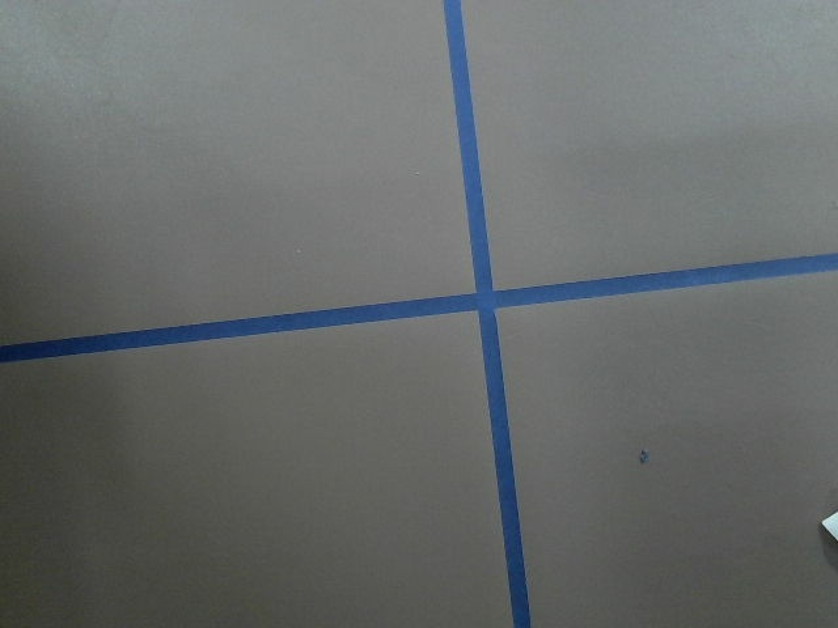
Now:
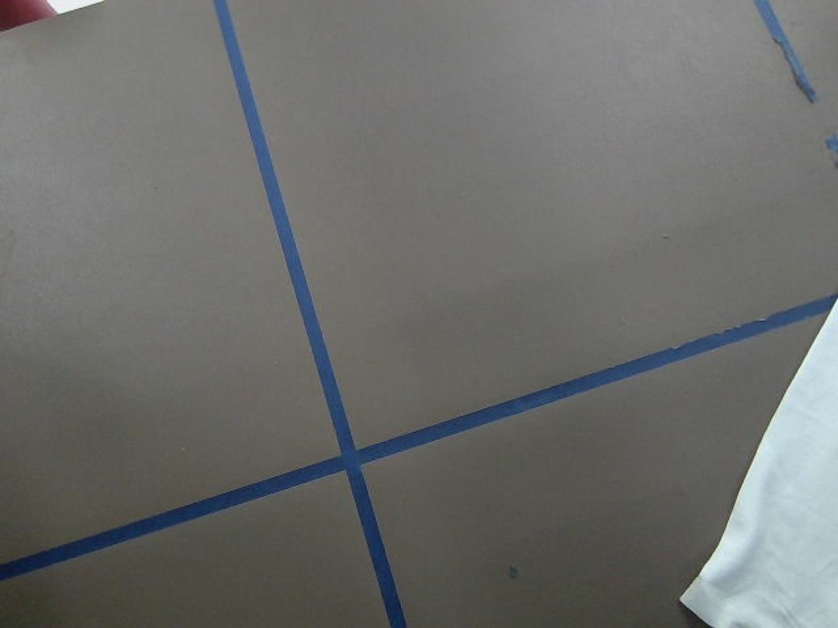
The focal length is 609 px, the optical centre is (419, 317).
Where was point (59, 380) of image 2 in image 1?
[173, 148]
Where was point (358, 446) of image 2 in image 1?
[496, 287]
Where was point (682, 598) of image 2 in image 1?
[825, 522]
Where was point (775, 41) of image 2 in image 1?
out of view
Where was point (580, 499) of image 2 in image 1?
[737, 395]
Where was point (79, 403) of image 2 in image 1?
[192, 179]
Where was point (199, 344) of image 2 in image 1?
[335, 138]
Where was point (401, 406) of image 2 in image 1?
[554, 252]
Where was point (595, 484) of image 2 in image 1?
[758, 382]
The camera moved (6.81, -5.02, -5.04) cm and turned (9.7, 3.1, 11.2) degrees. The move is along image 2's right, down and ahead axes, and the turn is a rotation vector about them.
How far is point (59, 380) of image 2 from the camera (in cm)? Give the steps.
Same point in image 1: (173, 148)
Lens distortion: small
Without the rotation = (173, 148) rotated by (-9.7, -3.1, -11.2) degrees = (122, 305)
Disparity in y = 305 - 380 = -75 px
Pixels from centre = 305 - 317 = -12 px
Depth = (focal length × move down - pixels from centre × move ahead) / disparity = (609 × (-5.02) - (-12) × (-5.04)) / (-75) = (-3057.18 - 60.48) / (-75) = -3117.66 / (-75) = 41.6 cm
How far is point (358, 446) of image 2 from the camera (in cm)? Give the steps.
Same point in image 1: (496, 287)
Lens distortion: small
Without the rotation = (496, 287) rotated by (-9.7, -3.1, -11.2) degrees = (466, 379)
Disparity in x = 466 - 358 = 108 px
Pixels from centre = 466 - 419 = 47 px
Depth = (focal length × move right - pixels from centre × move ahead) / disparity = (609 × 6.81 - 47 × (-5.04)) / 108 = (4147.29 - (-236.88)) / 108 = 4384.17 / 108 = 40.6 cm
